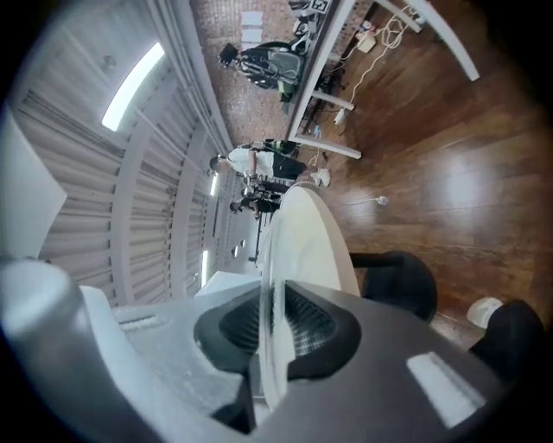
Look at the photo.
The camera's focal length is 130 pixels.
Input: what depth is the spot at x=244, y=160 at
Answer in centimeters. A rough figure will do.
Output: approx. 152cm
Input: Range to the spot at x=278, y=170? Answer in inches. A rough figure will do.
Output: approx. 67in
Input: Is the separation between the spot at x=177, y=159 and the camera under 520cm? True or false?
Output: true
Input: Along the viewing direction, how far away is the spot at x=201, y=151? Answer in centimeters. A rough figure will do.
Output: approx. 266cm
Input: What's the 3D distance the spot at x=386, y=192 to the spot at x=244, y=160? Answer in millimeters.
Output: approx. 1500mm
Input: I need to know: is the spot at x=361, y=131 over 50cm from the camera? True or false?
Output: true
